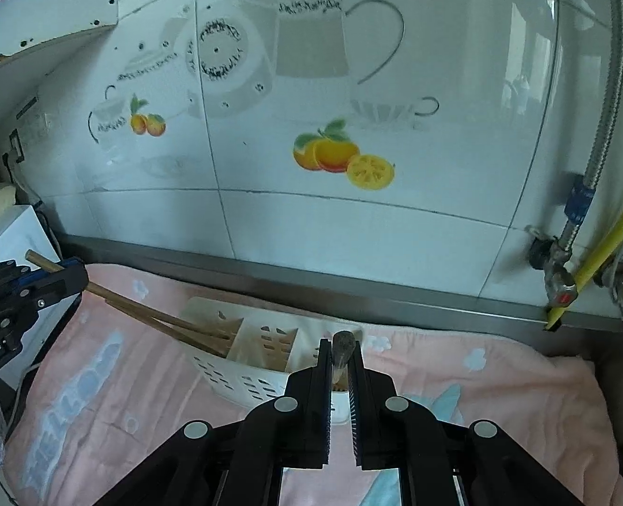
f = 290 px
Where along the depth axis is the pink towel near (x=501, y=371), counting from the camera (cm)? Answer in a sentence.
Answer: From the viewpoint of this photo, the pink towel near (x=501, y=371) is 32 cm away.
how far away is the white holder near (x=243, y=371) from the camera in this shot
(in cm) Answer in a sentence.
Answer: The depth of the white holder near (x=243, y=371) is 25 cm.
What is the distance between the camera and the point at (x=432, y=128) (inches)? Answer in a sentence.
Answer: The depth of the point at (x=432, y=128) is 9 in.
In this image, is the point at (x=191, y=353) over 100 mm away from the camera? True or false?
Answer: true
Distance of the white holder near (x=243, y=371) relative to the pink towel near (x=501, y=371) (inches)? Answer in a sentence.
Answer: As the crow flies, the pink towel near (x=501, y=371) to the white holder near (x=243, y=371) is 14 in.
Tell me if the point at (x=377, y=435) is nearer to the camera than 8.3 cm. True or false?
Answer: true
